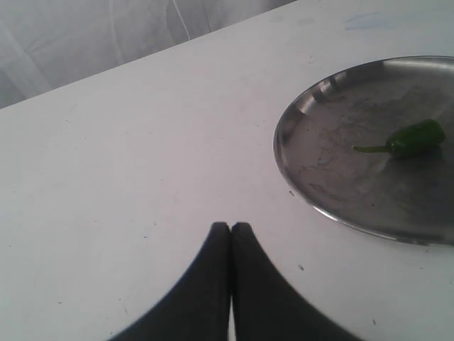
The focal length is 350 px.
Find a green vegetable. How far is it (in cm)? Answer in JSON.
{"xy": [421, 136], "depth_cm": 27.1}
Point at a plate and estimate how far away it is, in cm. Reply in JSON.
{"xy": [384, 195], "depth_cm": 26.3}
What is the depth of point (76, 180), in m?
0.393
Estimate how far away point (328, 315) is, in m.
0.209
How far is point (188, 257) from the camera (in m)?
0.268
